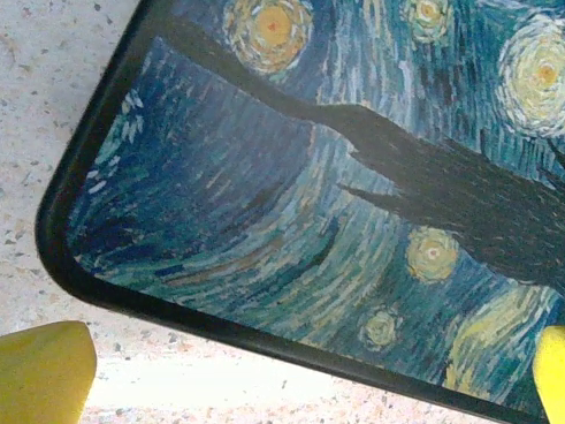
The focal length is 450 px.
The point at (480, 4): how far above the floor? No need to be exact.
about 3 inches

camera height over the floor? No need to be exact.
about 7 inches

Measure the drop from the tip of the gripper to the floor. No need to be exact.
about 3 inches

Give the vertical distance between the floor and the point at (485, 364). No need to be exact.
about 3 inches

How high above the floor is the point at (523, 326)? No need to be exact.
about 3 inches

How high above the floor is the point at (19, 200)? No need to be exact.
about 0 inches

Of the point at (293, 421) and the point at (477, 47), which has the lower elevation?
the point at (293, 421)

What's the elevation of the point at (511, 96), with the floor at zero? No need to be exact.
about 3 inches

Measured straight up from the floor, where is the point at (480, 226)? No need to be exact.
about 3 inches

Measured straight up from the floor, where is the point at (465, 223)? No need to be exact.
about 3 inches

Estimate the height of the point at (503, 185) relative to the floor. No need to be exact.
about 3 inches

